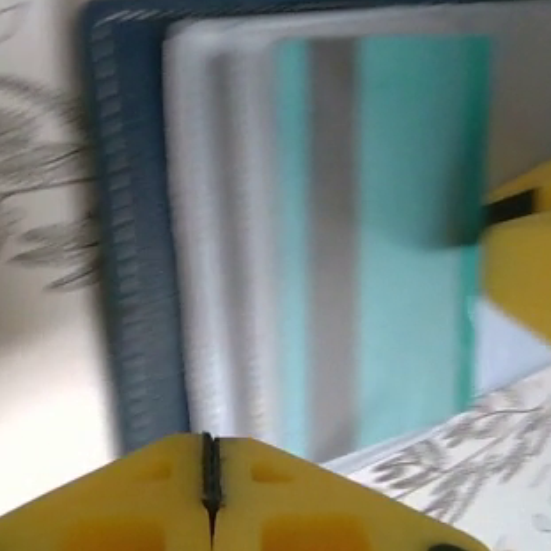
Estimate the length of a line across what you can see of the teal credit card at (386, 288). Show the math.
Physical size ≈ 8.6 cm
Edges: (382, 37), (390, 439)
Apparent size = √((390 − 382)² + (439 − 37)²) = 402 px
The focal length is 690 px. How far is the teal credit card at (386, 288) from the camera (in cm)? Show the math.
Distance = focal length × physical size ÷ apparent size = 690 × 8.6 ÷ 402 = 14.8 cm
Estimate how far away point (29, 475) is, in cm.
11.8
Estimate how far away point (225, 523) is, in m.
0.07
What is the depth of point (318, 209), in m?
0.13
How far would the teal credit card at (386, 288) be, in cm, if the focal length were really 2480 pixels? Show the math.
Distance = focal length × physical size ÷ apparent size = 2480 × 8.6 ÷ 402 = 53.1 cm
